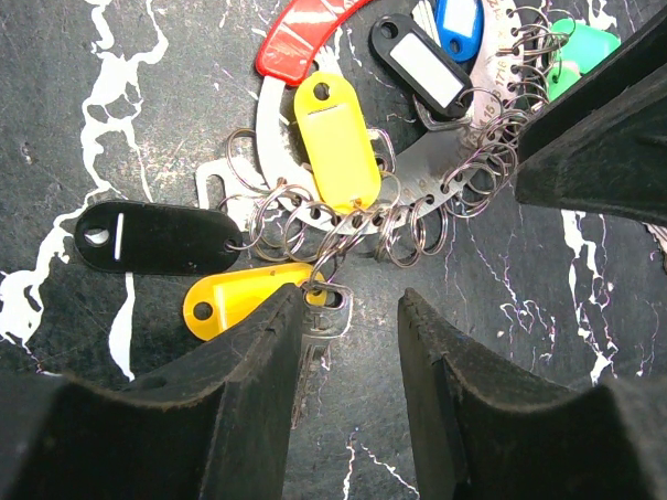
Operator: To crop this photo so the blue tag at column 459, row 13 is cut out but the yellow tag at column 330, row 116 stays in, which side should be trimmed: right or left? Return JSON.
Robot: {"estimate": "right"}
Operator: Would rotating the camera to the left push the blue tag at column 459, row 13 further from the centre of view? Return JSON.
Robot: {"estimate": "yes"}
